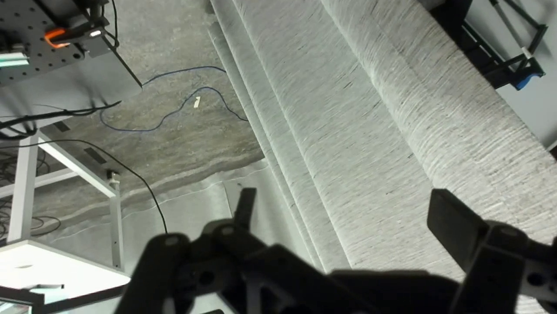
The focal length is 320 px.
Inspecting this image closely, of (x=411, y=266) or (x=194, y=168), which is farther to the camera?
(x=194, y=168)

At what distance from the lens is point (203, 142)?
85.38 inches

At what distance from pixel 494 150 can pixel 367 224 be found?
22.6 centimetres

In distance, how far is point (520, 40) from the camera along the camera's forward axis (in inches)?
51.62

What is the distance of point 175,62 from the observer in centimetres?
163.8

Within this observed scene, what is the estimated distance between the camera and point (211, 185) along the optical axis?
2410 mm

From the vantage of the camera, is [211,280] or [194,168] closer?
[211,280]

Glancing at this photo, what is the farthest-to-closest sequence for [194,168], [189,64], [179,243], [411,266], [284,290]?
[194,168], [189,64], [411,266], [179,243], [284,290]

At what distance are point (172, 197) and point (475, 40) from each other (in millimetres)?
2137

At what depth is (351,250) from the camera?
408 mm

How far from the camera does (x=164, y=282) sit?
0.089 meters

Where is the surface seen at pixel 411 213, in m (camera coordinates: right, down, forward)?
(0.153, 0.066, 0.370)

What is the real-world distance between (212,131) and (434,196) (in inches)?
79.96

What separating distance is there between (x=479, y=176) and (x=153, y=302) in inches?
7.89

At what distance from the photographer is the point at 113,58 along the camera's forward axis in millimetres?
661

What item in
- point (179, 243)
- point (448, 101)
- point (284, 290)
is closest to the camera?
point (284, 290)

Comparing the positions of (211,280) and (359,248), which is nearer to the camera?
(211,280)

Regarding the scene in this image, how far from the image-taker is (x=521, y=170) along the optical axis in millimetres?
183

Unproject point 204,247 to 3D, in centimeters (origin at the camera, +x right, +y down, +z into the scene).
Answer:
(-2.7, 3.2, 11.3)

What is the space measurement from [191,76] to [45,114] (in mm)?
1075

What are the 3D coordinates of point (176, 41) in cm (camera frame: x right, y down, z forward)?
(-50.1, -56.4, 155.4)

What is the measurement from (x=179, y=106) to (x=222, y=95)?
10.16 inches

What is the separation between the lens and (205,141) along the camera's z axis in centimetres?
215.6
